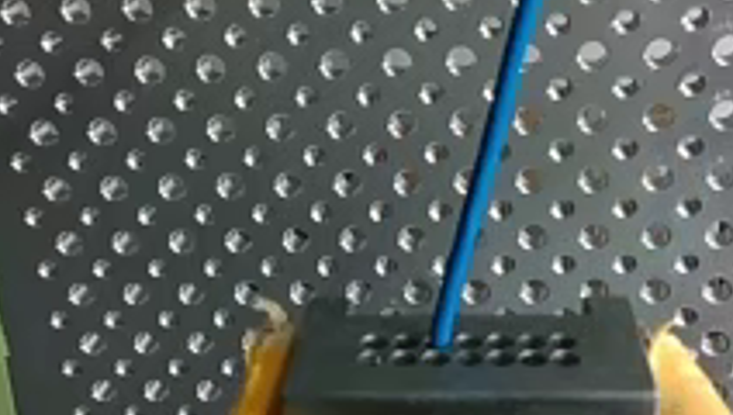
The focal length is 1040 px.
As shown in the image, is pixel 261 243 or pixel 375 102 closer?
pixel 375 102

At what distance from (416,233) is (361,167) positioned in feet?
0.098

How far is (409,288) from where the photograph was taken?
1.168 feet

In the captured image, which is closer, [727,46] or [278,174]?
[727,46]

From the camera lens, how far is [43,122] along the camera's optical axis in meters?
0.353

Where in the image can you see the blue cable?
(509, 77)

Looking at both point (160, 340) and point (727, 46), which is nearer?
point (727, 46)

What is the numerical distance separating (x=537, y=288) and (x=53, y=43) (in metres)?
0.176

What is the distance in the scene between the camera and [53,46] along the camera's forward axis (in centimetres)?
34.2

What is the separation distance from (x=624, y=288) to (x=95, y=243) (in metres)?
0.182

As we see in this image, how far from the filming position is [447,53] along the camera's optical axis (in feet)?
1.047

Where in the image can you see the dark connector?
(468,385)

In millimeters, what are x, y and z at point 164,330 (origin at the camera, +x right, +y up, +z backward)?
(-72, -44, -378)

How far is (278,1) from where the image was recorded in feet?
1.059

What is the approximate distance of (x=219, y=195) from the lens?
35.2 centimetres

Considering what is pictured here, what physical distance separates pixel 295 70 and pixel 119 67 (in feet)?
0.188

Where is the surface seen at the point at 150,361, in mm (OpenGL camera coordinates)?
(-78, -56, -384)

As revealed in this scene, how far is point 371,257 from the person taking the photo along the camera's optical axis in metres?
0.351

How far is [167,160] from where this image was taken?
35.0 cm
